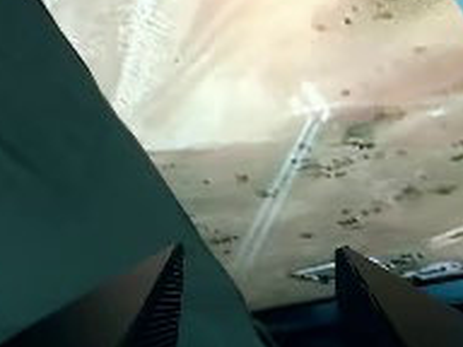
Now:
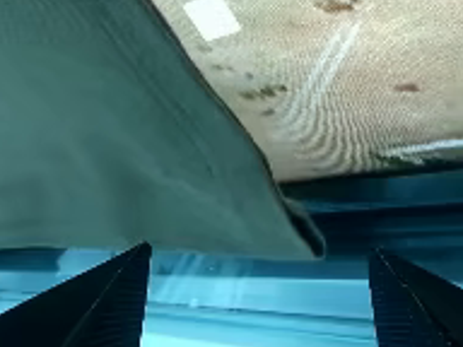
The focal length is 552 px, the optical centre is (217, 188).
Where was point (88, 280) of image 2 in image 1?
on the gripper
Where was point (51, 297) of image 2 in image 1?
on the gripper
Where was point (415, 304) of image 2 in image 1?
on the gripper
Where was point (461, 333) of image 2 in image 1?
on the gripper
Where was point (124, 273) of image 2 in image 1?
on the gripper
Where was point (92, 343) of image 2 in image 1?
on the gripper
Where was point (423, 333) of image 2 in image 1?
on the gripper
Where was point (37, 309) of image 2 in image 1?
on the gripper
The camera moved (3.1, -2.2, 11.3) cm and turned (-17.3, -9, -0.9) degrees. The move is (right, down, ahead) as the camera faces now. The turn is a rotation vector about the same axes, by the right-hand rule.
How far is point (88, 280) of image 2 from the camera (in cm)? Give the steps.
Same point in image 1: it moves with the camera, so can't triangulate
Depth ≈ 14.2 cm
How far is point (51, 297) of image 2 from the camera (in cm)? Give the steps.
Same point in image 1: it moves with the camera, so can't triangulate
Depth ≈ 13.0 cm
